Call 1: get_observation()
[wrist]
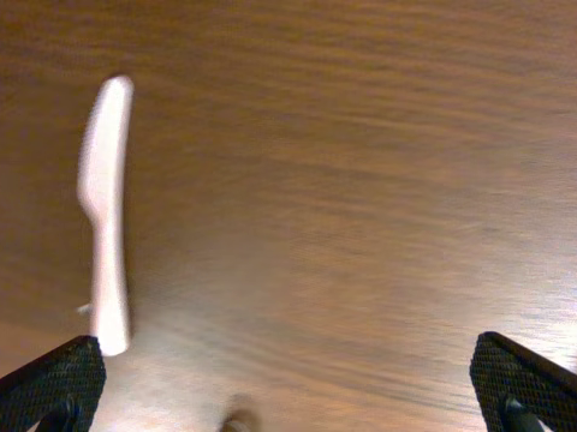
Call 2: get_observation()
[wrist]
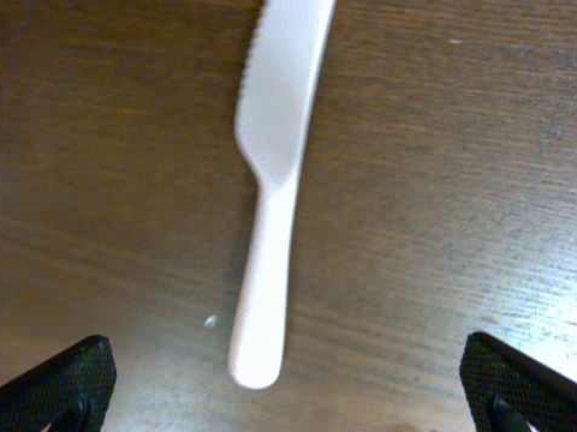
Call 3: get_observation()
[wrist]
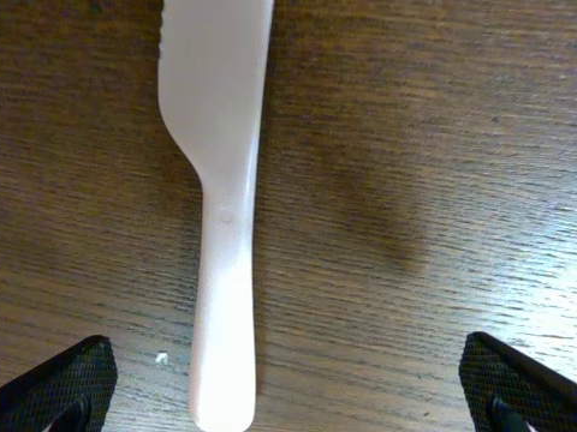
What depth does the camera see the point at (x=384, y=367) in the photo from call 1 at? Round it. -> around 23 centimeters
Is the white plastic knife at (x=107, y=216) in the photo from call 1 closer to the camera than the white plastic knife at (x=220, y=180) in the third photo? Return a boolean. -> false
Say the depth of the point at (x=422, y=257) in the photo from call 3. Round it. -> around 10 centimeters
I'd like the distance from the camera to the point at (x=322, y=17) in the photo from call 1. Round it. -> around 18 centimeters
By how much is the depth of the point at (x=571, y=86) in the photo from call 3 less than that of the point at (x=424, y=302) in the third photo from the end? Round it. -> 14 centimeters
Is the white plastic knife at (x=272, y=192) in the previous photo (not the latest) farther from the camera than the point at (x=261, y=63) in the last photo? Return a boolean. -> true
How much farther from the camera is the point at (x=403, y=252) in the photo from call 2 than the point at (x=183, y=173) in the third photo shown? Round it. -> 5 centimeters
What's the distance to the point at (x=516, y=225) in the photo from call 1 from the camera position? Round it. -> around 19 centimeters
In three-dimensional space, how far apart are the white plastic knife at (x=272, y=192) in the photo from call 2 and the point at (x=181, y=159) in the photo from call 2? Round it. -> around 3 centimeters
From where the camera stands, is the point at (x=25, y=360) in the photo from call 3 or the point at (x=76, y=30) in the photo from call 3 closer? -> the point at (x=76, y=30) in the photo from call 3
